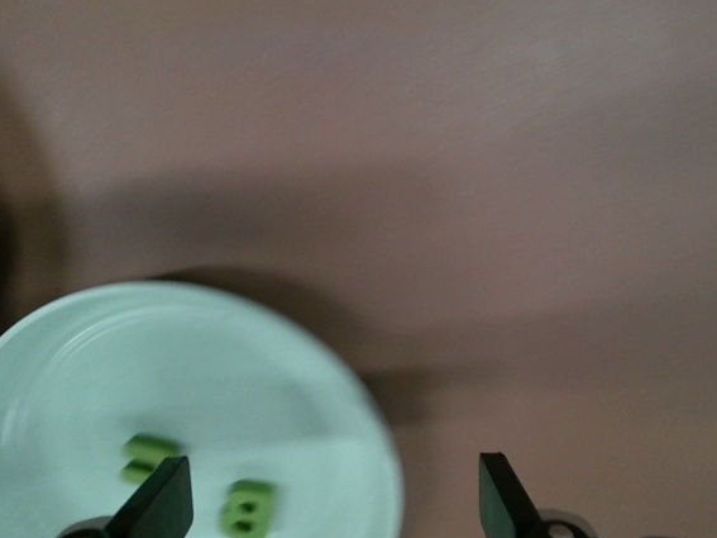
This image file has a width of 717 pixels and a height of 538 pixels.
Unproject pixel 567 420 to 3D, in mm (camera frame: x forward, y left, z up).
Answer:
(225, -98, -71)

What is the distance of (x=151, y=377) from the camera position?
221 mm

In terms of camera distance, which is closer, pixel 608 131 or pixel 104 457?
pixel 608 131

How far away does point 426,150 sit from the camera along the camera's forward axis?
0.646 ft

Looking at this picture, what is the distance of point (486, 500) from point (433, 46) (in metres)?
0.159

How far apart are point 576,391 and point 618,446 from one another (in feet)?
0.123

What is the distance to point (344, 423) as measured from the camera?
0.220 m

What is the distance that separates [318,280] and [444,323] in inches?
2.31

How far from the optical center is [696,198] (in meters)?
0.196

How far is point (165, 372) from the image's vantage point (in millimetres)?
220

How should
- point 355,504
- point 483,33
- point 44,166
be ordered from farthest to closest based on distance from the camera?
point 355,504 → point 44,166 → point 483,33

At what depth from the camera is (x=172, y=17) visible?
19.0 cm

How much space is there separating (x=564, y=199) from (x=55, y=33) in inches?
8.33

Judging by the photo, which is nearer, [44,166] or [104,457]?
[44,166]

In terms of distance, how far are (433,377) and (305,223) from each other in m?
0.090

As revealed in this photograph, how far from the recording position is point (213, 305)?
207mm

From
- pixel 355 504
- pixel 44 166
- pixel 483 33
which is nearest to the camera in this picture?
pixel 483 33

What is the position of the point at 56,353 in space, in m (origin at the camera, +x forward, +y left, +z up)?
(0.212, 0.131, -0.037)

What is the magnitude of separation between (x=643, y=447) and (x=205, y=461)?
0.209 m

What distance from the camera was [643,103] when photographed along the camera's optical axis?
188mm

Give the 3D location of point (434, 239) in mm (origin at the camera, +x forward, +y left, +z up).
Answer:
(206, -32, 12)

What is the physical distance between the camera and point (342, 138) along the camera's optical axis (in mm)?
198

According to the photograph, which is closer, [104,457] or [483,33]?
[483,33]
